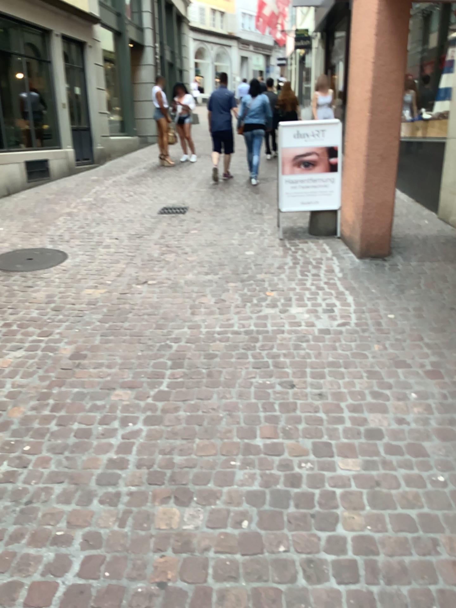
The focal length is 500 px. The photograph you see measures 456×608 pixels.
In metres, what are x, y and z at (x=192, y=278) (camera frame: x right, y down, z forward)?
(-0.30, -0.17, 4.30)

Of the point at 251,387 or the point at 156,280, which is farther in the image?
the point at 156,280

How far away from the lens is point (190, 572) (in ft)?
5.59

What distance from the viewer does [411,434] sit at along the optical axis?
91.4 inches

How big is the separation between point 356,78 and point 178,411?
3307mm

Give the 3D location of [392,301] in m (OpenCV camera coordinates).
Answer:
(1.20, 0.03, 3.64)

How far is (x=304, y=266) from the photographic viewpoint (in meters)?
4.42

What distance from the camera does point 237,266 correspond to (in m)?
4.52

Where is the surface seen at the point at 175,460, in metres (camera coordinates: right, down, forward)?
(-0.23, 0.73, 2.23)

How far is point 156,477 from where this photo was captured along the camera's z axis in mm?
2143

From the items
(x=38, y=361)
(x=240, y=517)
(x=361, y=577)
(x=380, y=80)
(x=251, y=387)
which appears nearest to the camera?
(x=361, y=577)

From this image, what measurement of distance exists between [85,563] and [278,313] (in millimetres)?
2159

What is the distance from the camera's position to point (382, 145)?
4301mm

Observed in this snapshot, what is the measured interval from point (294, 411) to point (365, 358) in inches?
26.5

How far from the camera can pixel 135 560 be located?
69.1 inches

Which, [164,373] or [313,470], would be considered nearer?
[313,470]

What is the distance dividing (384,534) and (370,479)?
0.28 meters

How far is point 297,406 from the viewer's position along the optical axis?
2564 mm

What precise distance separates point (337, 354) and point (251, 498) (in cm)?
125

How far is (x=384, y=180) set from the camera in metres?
4.39

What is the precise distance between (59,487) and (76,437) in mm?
326

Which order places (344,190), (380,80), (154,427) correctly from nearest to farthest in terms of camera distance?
(154,427), (380,80), (344,190)

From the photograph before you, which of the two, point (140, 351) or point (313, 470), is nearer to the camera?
point (313, 470)
